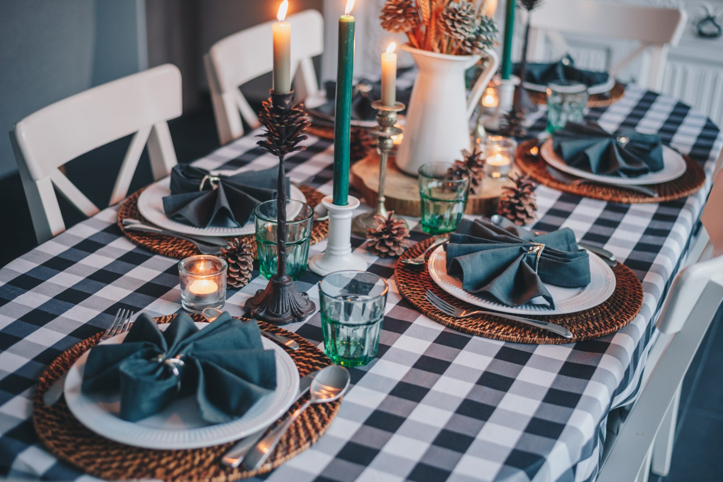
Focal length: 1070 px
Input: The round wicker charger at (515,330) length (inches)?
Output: Maybe 11.6 inches.
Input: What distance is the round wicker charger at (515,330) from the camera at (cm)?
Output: Roughly 131.8 centimeters from the viewpoint.
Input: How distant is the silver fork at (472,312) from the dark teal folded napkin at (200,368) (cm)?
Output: Estimated: 37.5 centimeters.
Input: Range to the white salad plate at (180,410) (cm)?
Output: The camera is 113.3 centimeters from the white salad plate at (180,410).
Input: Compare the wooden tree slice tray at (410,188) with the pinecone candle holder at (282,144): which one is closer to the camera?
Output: Pretty sure it's the pinecone candle holder.
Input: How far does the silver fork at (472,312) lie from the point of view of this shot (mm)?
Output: It's roughly 1344 millimeters from the lens.
